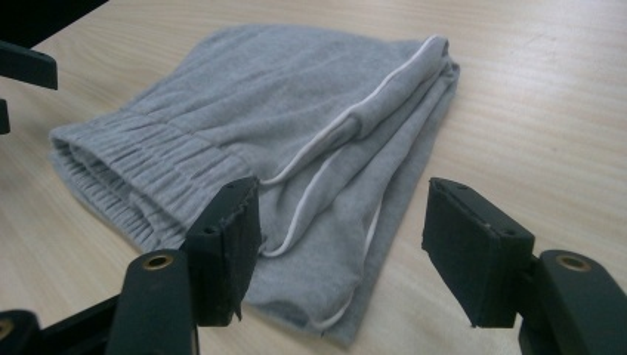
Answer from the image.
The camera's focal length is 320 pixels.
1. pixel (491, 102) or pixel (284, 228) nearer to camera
pixel (284, 228)
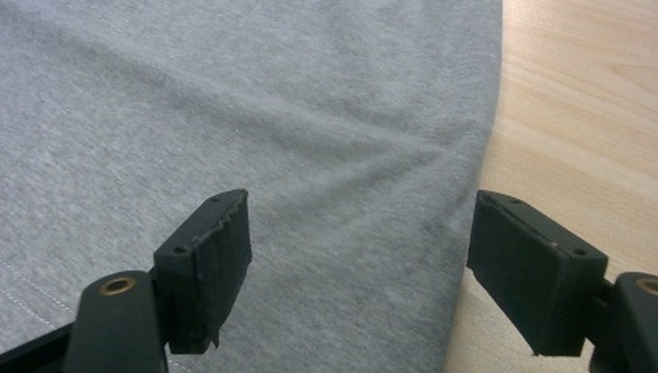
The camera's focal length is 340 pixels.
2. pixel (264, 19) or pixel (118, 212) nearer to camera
pixel (118, 212)
